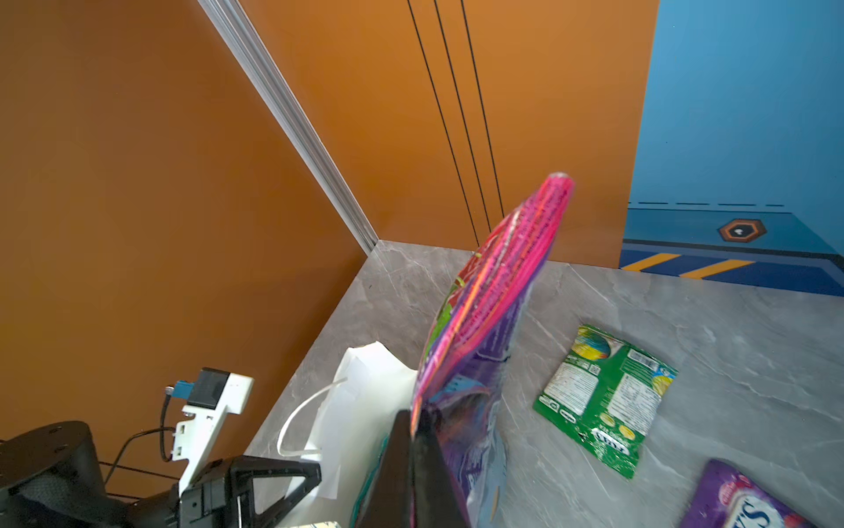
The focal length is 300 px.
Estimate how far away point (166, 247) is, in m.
0.505
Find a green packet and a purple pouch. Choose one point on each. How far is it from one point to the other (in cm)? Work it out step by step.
Green packet: at (602, 394), depth ≈ 42.2 cm
Purple pouch: at (731, 503), depth ≈ 33.3 cm
Difference in the image plane ≈ 11.4 cm
Depth difference = 42.2 − 33.3 = 8.9 cm
Distance = √(difference in the image plane² + depth difference²) = √(11.4² + 8.9²) = 14.5 cm
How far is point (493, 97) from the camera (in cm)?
44.3
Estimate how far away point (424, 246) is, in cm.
80.7
